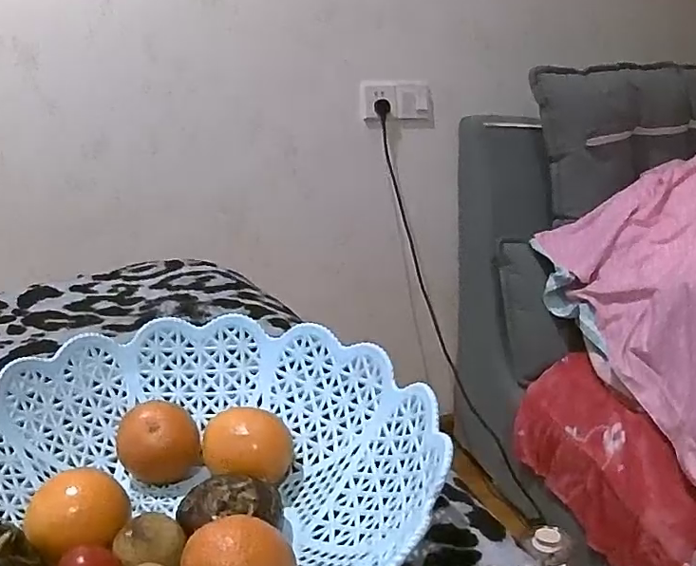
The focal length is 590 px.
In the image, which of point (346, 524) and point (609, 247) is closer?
point (346, 524)

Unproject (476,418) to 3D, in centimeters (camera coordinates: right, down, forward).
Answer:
(33.3, 33.2, 144.4)

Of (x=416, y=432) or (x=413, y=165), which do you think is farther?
(x=413, y=165)

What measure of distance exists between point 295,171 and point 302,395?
1.06 metres

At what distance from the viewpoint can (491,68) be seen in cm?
140.3

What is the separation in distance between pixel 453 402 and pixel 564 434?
503 mm

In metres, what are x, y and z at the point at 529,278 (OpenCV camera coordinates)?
(0.400, -0.022, 1.253)

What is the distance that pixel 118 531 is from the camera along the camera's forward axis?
0.624 feet

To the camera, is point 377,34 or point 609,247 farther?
point 377,34

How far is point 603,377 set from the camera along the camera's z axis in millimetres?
1084

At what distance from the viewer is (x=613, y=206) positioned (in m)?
1.22

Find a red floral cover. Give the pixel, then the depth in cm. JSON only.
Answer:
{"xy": [606, 476], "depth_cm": 96.0}

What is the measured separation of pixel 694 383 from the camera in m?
0.84

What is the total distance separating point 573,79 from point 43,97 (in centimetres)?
113.9

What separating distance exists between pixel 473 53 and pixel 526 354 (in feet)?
2.44

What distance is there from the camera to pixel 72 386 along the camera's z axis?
0.27 metres

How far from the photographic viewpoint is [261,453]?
0.24m

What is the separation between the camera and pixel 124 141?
114.6 centimetres
